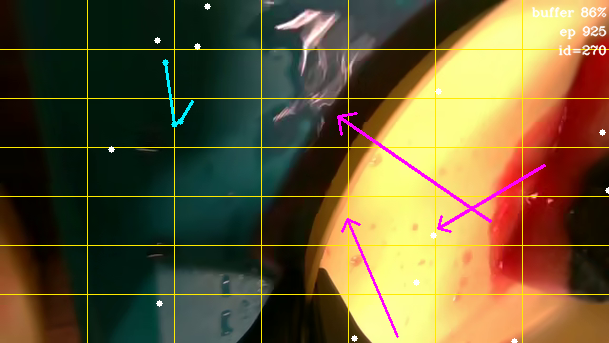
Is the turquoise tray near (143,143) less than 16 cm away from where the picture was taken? yep
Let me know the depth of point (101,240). Measured from the camera, point (101,240) is 7.7 cm away.
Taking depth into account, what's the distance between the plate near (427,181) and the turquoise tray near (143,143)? A string stretched from the plate near (427,181) to the turquoise tray near (143,143) would measure 8.1 cm.
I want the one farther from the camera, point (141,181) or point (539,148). Between point (141,181) and point (539,148), the greater distance from the camera belongs to point (539,148).
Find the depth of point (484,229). The image puts point (484,229) at a depth of 11.5 cm.
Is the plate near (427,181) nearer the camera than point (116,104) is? nope
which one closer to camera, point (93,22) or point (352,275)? Looking at point (93,22) and point (352,275), the camera sits closer to point (93,22).
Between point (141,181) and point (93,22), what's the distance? The direct distance between point (141,181) and point (93,22) works out to 3.5 cm.
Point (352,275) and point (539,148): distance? The actual distance between point (352,275) and point (539,148) is close to 8.0 cm.
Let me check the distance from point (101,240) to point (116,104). Between point (101,240) and point (116,104), the distance is 3.5 cm.
